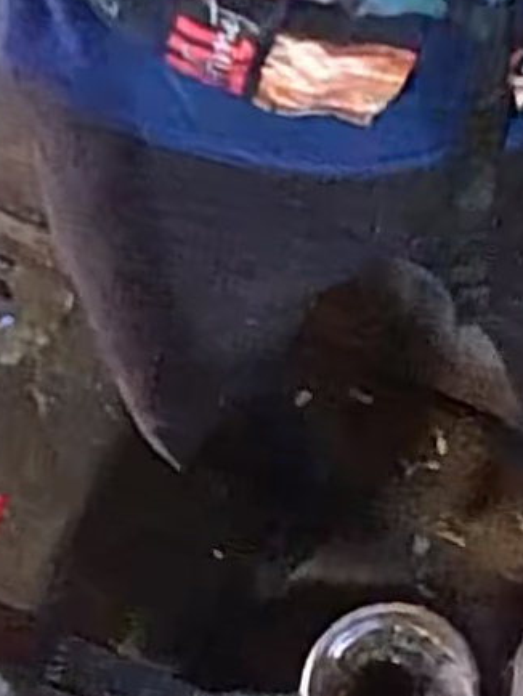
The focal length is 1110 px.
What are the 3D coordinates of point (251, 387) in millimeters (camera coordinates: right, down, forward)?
(-11, 46, 1280)

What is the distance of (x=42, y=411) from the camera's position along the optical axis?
1.383m

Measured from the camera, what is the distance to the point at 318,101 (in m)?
0.541

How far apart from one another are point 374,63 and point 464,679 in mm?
285

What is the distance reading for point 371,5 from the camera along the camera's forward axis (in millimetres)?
402

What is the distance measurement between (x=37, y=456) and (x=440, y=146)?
90.4 cm

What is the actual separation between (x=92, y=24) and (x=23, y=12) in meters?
0.036

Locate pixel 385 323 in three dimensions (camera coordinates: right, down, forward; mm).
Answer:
(152, -28, 1366)

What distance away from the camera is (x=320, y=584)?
47.85 inches

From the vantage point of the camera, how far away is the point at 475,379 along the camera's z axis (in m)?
1.349

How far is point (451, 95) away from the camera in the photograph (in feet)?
1.732

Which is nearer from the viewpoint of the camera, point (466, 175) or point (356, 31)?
point (356, 31)

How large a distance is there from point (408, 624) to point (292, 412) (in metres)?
0.753

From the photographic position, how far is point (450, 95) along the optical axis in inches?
20.77

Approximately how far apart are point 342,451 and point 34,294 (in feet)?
1.448

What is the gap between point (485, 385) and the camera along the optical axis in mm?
1350

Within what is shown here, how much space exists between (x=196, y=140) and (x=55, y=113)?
0.088 m

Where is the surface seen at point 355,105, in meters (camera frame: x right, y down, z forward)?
(0.044, -0.109, 0.537)

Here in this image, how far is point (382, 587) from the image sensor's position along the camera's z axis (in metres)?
1.236
